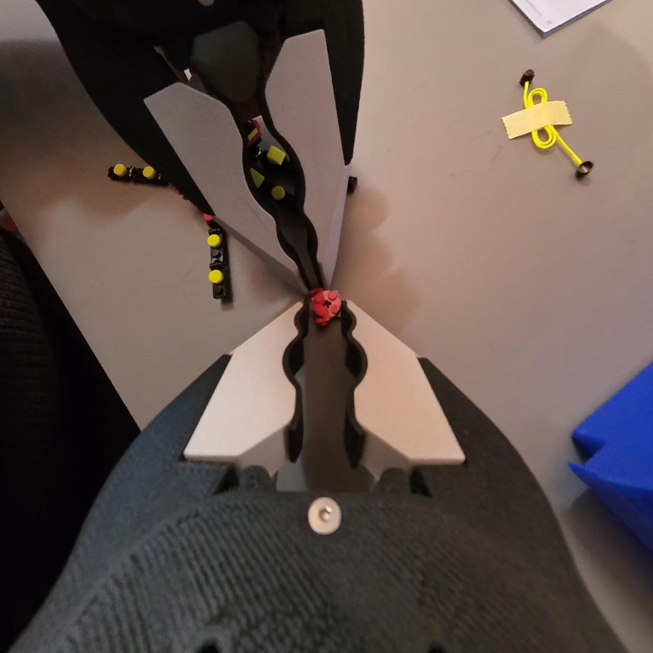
the paper sheet at x=558, y=10 depth estimate - 7 inches
direct distance the blue bin at x=622, y=459–the paper sheet at x=558, y=10 - 10 inches
the blue bin at x=622, y=459 depth estimate - 4 inches
